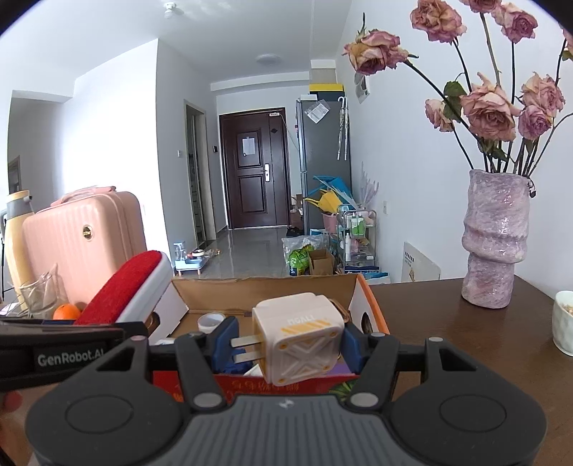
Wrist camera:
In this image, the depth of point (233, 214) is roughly 467.9 cm.
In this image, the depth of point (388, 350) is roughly 8.2 cm.
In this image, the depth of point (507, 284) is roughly 35.3 cm.
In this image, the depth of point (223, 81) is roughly 368.2 cm.
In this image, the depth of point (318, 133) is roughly 264.7 cm.
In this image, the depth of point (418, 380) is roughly 26.2 cm.
